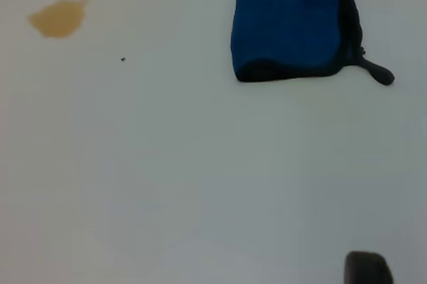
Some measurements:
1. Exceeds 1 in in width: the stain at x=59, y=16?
Yes
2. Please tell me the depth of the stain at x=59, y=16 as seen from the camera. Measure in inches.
About 25.0 in
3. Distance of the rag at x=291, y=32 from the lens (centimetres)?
About 59.2 cm
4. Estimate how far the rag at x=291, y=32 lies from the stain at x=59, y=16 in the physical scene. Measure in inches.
About 9.5 in
